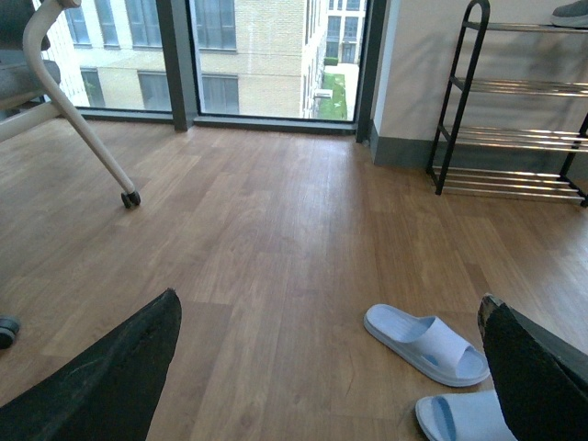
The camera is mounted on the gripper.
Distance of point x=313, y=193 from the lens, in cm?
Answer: 118.7 cm.
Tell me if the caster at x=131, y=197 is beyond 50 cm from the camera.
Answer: Yes.
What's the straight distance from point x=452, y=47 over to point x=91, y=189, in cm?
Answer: 132.0 cm.
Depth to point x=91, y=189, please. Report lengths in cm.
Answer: 119.1 cm.
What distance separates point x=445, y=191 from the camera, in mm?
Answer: 1218 mm.
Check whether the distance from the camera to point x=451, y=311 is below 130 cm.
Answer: Yes.
